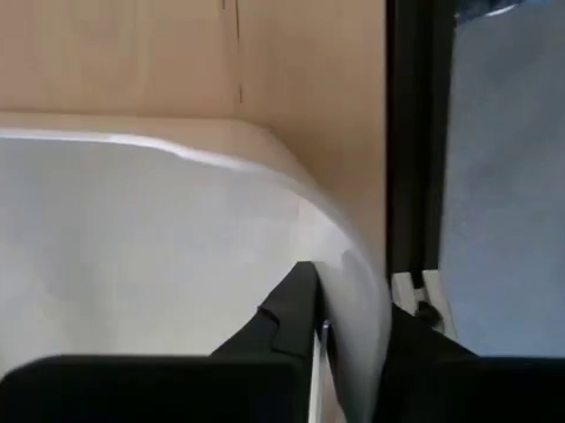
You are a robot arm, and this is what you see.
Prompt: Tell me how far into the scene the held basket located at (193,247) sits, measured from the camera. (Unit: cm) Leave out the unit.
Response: 13.5

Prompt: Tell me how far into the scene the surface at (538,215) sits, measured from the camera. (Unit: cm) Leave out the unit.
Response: 70.4

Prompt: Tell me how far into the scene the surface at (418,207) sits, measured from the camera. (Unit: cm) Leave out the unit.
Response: 14.0

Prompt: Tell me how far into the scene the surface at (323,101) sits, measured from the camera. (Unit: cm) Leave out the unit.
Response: 12.6

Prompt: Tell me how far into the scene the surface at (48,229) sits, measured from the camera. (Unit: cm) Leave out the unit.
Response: 13.3

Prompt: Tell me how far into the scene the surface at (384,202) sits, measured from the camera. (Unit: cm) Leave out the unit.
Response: 13.9

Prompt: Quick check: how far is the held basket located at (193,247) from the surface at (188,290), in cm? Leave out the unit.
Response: 1.8

